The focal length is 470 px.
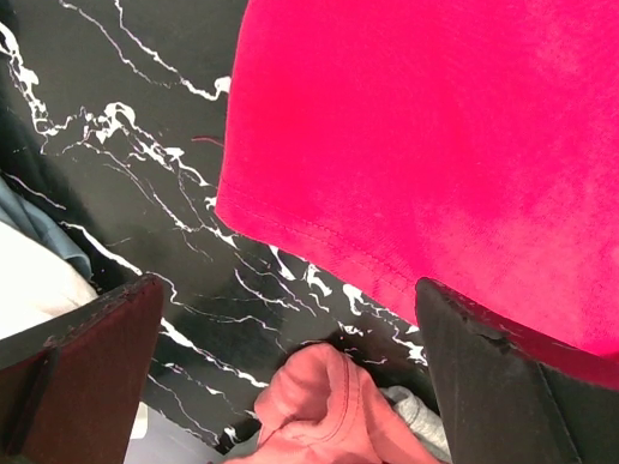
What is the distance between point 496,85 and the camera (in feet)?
0.502

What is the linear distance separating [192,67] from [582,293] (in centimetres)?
17.8

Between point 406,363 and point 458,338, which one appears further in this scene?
point 406,363

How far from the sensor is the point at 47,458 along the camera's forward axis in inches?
3.09

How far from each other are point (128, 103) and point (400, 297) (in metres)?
0.154

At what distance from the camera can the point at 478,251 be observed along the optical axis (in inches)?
7.36

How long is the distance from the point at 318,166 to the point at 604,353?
137mm

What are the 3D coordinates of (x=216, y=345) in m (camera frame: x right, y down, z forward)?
(-0.059, 0.072, 0.294)

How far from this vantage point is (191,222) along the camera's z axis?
0.789 ft

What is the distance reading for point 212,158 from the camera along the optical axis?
0.698 ft

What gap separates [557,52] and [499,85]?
0.060 feet

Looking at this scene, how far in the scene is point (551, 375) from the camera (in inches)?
2.96

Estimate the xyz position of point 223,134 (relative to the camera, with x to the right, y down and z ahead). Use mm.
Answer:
(-38, -43, 204)

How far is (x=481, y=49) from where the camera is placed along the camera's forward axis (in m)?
0.149

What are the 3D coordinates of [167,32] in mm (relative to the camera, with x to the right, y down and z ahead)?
(-58, -81, 186)

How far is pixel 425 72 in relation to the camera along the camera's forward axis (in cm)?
15.7

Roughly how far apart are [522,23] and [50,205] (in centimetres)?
26.2

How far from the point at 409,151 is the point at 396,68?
0.031 m

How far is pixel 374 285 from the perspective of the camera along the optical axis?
0.710 feet

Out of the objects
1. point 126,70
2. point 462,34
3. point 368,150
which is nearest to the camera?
point 462,34

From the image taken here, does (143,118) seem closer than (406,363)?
Yes

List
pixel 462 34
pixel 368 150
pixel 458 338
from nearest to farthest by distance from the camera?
pixel 458 338, pixel 462 34, pixel 368 150

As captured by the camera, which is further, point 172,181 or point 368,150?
point 172,181
